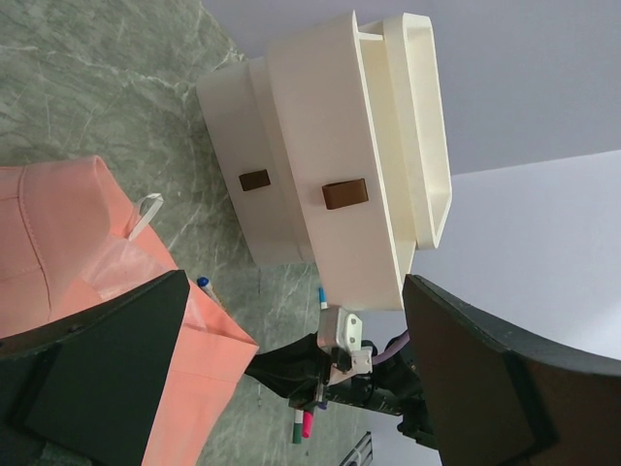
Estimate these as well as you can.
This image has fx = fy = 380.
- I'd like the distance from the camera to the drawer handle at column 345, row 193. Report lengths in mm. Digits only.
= 321
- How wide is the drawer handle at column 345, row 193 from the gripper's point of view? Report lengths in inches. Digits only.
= 0.8
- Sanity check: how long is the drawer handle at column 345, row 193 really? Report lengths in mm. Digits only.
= 36
